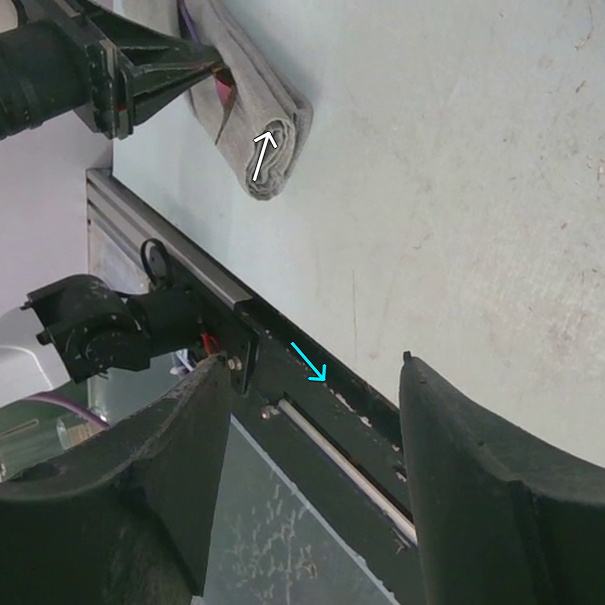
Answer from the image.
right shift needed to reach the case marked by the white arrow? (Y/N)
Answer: N
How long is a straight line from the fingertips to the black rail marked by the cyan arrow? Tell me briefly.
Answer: About 11 in.
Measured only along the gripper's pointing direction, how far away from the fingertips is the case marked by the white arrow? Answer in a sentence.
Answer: The case marked by the white arrow is 9 in ahead.
